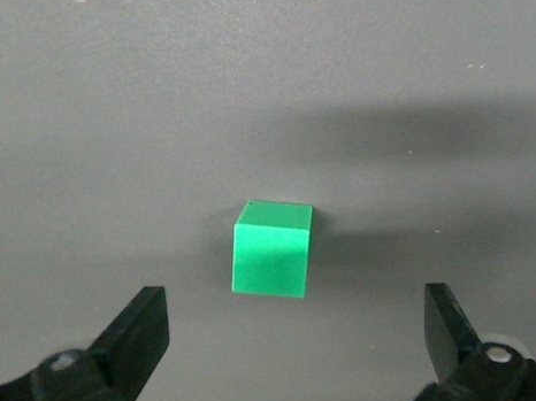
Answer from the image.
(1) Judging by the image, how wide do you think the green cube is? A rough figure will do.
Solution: approx. 35 mm
